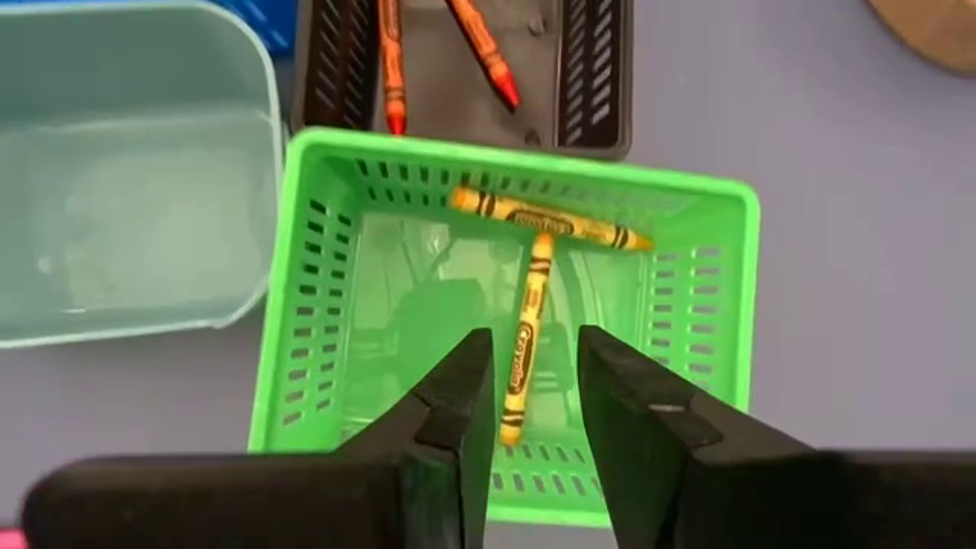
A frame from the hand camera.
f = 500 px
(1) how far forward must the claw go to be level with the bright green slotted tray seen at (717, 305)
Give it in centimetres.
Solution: Approximately 6.2 cm.
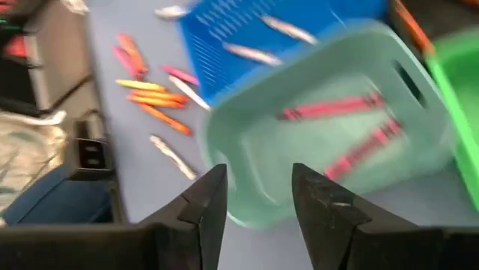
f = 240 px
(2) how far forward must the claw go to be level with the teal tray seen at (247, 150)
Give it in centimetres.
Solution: Approximately 12.5 cm.
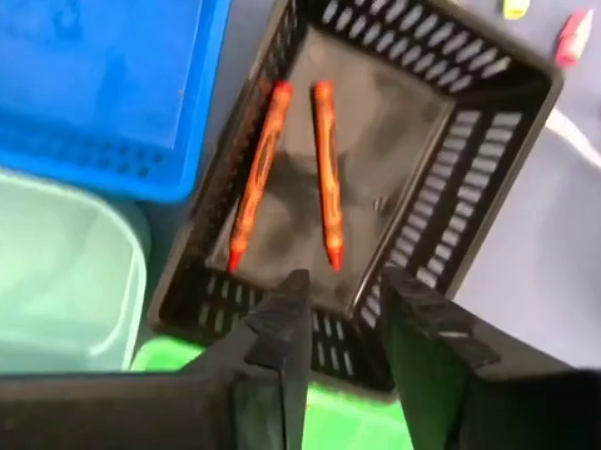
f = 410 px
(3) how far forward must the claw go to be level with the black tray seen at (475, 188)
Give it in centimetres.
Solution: Approximately 7.3 cm.
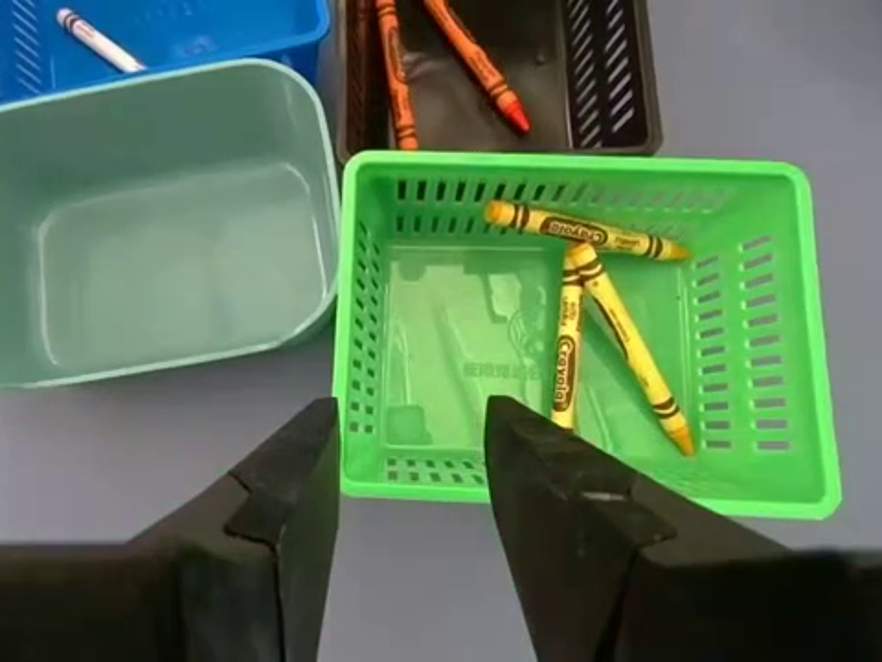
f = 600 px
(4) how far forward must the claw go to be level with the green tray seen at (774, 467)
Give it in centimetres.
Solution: Approximately 7.1 cm.
